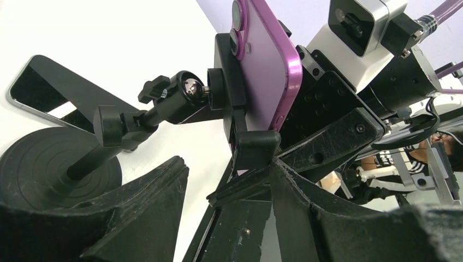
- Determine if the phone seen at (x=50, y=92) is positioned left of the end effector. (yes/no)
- Yes
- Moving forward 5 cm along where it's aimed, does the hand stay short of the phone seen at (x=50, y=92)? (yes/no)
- Yes
